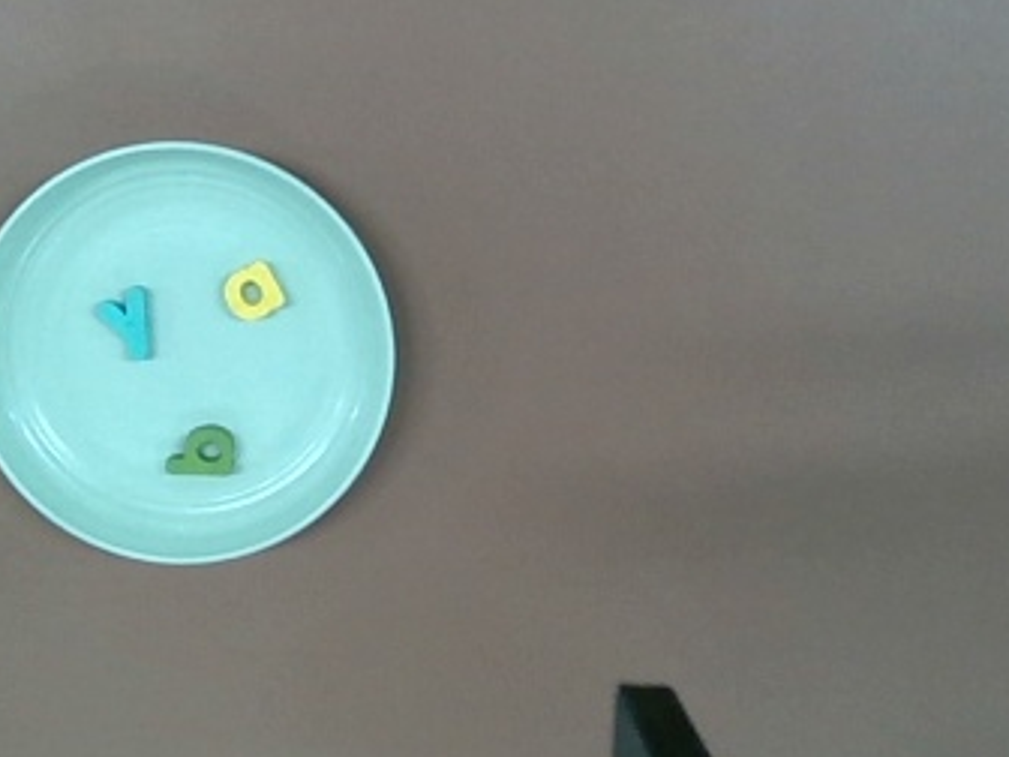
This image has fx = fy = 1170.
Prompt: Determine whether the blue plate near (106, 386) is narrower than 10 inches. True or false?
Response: True.

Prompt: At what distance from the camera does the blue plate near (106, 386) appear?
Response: About 0.557 meters from the camera.

